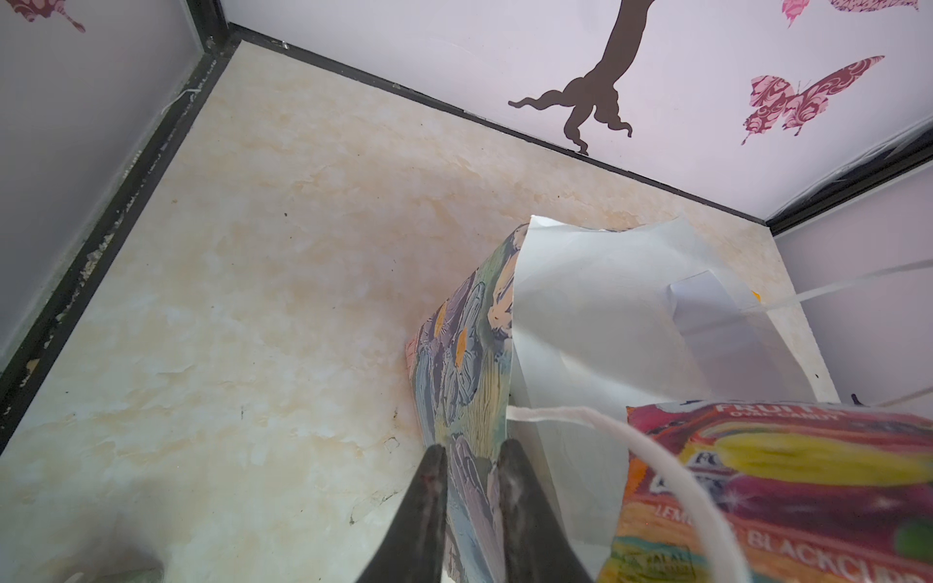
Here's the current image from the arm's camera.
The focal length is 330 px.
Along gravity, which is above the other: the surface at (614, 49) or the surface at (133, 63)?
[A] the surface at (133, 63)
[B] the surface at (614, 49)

B

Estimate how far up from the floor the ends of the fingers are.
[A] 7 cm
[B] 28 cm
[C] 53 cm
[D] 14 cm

B

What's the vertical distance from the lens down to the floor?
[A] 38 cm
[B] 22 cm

A

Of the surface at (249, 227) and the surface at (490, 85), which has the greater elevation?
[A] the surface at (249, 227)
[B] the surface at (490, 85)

B

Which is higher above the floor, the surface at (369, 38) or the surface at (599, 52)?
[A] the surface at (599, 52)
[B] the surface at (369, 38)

A

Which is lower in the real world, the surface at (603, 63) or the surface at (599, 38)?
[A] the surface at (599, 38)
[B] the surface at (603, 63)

B

